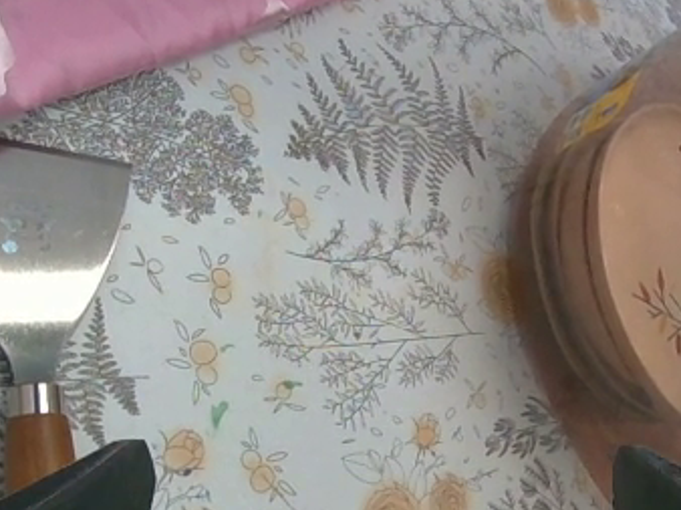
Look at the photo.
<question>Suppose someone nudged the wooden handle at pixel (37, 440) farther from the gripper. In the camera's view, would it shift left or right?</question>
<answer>Left.</answer>
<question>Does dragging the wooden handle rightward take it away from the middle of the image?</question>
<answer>No.</answer>
